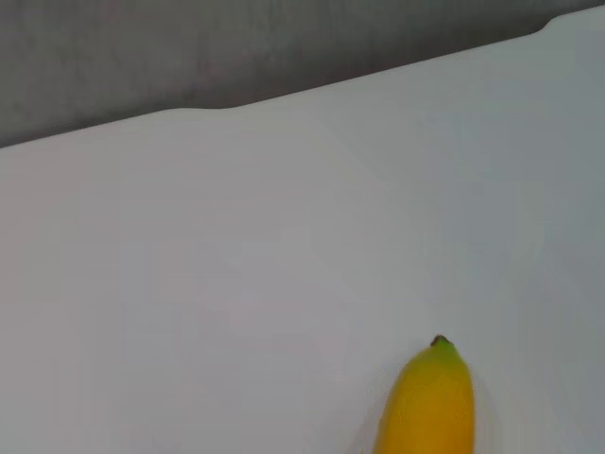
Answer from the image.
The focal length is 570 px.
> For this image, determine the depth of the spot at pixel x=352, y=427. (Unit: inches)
10.2 inches
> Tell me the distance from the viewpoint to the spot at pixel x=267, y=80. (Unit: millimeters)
499 millimeters
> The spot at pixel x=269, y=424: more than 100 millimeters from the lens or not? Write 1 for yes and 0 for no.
1
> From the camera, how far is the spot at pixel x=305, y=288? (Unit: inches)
12.6 inches
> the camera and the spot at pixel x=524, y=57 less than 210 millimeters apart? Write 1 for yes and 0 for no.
0
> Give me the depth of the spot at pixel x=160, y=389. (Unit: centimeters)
27.8 centimeters
